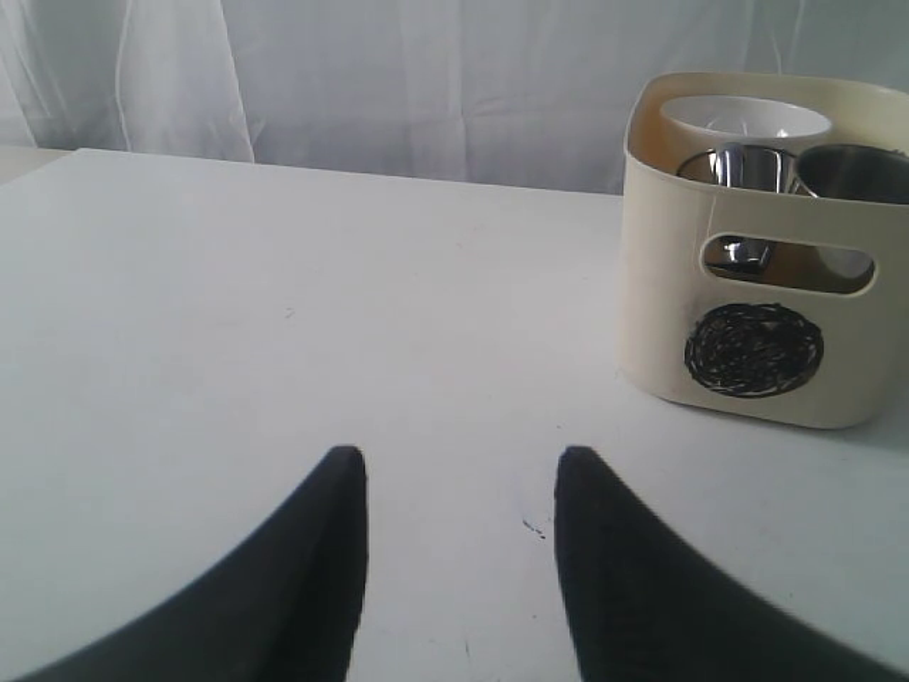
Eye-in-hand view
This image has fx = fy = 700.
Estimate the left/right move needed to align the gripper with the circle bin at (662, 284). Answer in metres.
For the circle bin at (662, 284): 0.126 metres to the right.

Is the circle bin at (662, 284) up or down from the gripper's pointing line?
In the end effector's frame, the vertical direction toward the circle bin at (662, 284) is down.

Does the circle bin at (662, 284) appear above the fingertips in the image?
Yes.

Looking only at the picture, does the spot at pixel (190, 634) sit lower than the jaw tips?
Yes.

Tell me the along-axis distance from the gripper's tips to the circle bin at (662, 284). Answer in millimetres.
About 301 millimetres along the axis.

